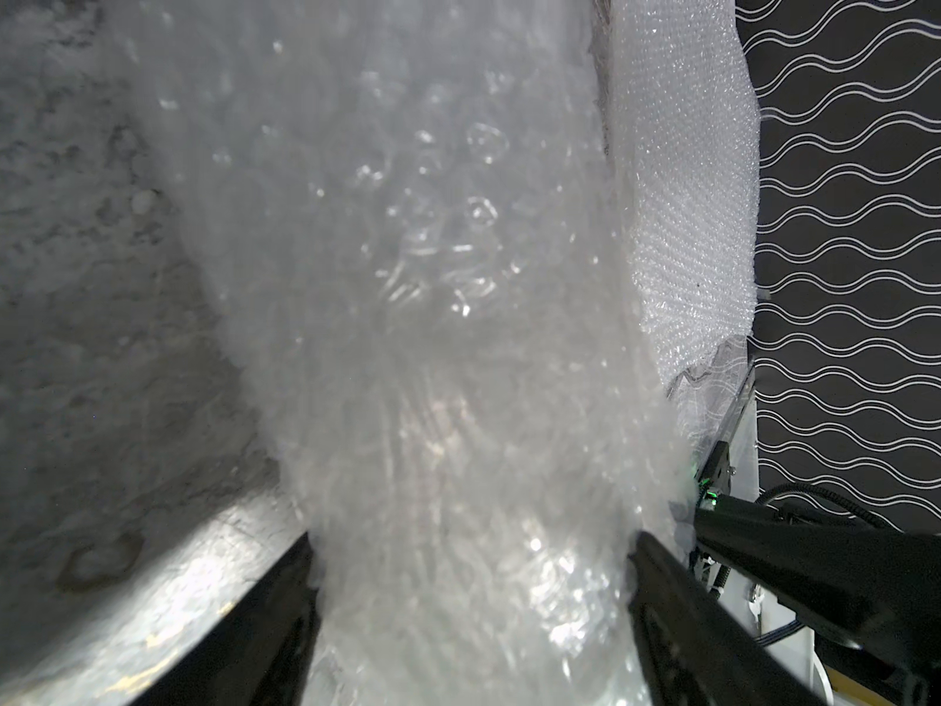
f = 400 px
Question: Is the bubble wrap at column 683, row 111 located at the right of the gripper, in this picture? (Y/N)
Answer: Y

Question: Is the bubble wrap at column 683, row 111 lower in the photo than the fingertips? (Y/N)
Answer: N

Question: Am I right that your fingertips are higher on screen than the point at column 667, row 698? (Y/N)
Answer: Y

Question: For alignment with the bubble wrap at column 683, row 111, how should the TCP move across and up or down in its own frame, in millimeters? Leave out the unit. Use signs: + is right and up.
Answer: 157, 95

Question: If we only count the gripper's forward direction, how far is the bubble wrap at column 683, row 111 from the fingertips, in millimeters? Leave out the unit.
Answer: 285

